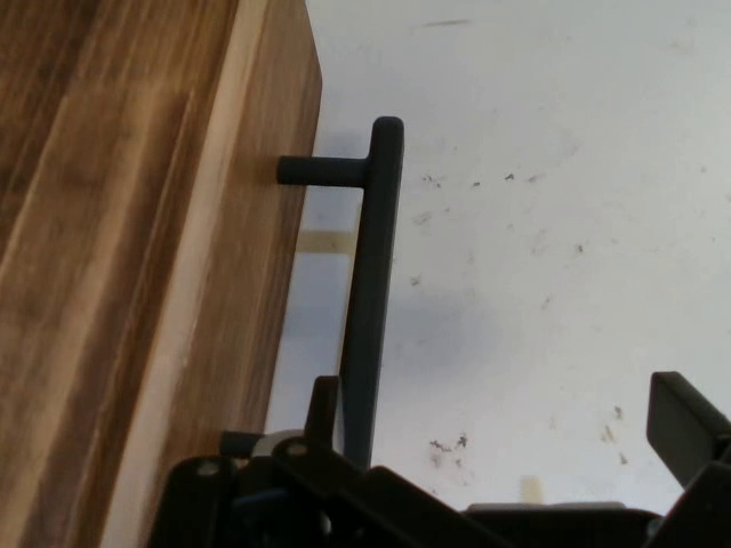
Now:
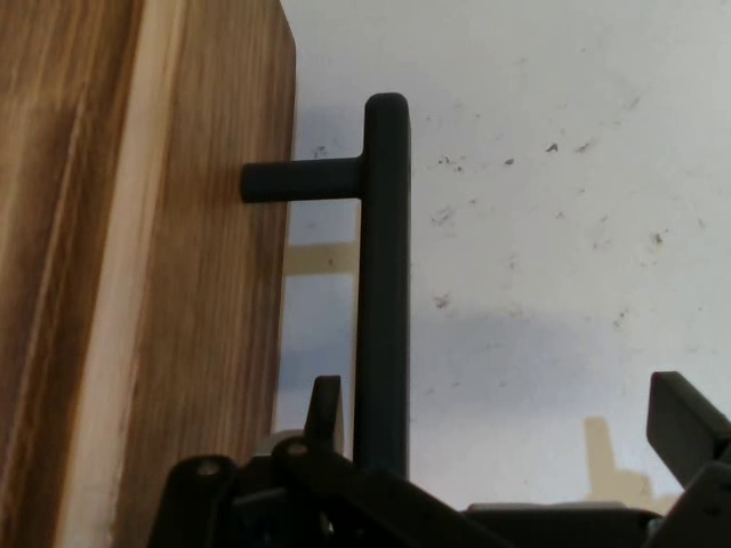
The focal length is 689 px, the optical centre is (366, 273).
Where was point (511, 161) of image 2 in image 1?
[478, 183]
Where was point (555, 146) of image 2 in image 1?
[512, 176]
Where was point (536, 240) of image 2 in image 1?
[490, 242]
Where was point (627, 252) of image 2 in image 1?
[557, 257]
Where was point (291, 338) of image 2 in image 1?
[296, 299]
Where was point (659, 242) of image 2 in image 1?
[581, 251]
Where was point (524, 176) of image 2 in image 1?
[487, 195]
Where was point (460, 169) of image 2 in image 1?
[439, 186]
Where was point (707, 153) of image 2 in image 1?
[623, 191]
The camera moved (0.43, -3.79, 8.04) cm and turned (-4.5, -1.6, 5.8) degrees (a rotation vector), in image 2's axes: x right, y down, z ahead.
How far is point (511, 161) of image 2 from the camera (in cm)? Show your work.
Same point in image 1: (478, 183)
Lens distortion: small
Corrected for the turn = (478, 183) rotated by (4.5, 1.6, -5.8) degrees = (487, 115)
Shift in y = 115 − 161 = -46 px
Pixels from centre = 115 − 273 = -158 px
Depth = (focal length × move down − pixels from centre × move ahead) ÷ shift = (689 × (-3.79) − (-158) × 8.04) ÷ (-46) = (-2611.31 − (-1270.32)) ÷ (-46) = -1340.99 ÷ (-46) = 29.2 cm
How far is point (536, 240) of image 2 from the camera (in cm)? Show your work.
Same point in image 1: (490, 242)
Lens distortion: small
Corrected for the turn = (490, 242) rotated by (4.5, 1.6, -5.8) degrees = (504, 174)
Shift in y = 174 − 240 = -66 px
Pixels from centre = 174 − 273 = -99 px
Depth = (focal length × move down − pixels from centre × move ahead) ÷ shift = (689 × (-3.79) − (-99) × 8.04) ÷ (-66) = (-2611.31 − (-795.96)) ÷ (-66) = -1815.35 ÷ (-66) = 27.5 cm
